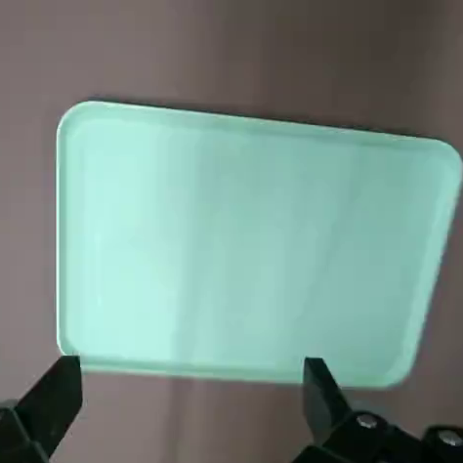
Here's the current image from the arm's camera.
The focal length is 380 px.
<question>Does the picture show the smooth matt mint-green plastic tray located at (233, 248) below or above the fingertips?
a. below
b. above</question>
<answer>b</answer>
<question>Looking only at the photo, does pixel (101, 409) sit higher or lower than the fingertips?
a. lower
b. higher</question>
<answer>a</answer>
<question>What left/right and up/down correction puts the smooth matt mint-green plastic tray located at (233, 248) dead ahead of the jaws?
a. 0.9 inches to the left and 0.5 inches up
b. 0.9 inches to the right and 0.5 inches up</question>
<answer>b</answer>
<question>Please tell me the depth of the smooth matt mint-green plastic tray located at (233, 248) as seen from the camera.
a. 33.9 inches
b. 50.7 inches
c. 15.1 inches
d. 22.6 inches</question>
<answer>c</answer>
